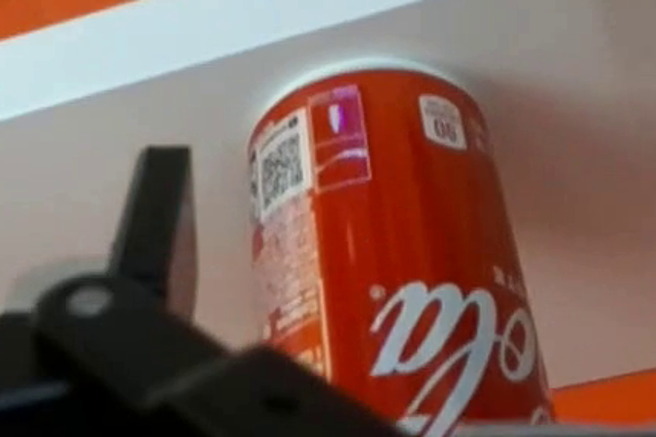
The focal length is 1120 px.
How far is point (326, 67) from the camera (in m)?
0.25
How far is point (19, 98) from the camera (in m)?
0.26
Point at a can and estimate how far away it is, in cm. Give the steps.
Position in the image: (389, 222)
Endpoints: (258, 288), (512, 231)
Apparent size = sqrt((512 - 258)^2 + (288 - 231)^2) = 260 px
Physical size: about 5.5 cm
Distance from the camera = focal length * physical size / apparent size = 1120 * 5.5 / 260 = 23.7 cm
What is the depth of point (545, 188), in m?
0.29
